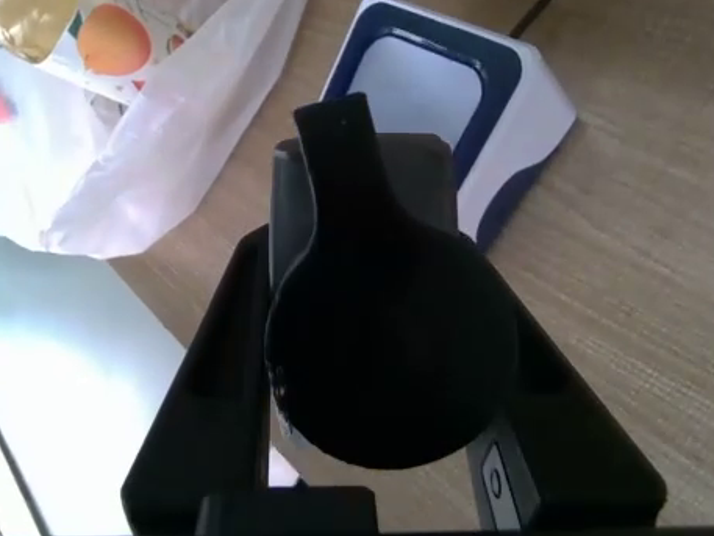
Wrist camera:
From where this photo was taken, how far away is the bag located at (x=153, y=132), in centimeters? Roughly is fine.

It's roughly 28 centimeters from the lens.

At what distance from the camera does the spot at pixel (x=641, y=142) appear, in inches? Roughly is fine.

Maybe 9 inches.

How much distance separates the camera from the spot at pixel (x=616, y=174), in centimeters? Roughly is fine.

Somewhere near 23 centimeters.

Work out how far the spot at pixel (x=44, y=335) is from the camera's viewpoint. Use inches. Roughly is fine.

70 inches, roughly.

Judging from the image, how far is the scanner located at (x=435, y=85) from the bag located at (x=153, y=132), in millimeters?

Estimated: 161 millimeters.

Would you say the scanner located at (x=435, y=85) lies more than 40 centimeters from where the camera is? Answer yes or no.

No.

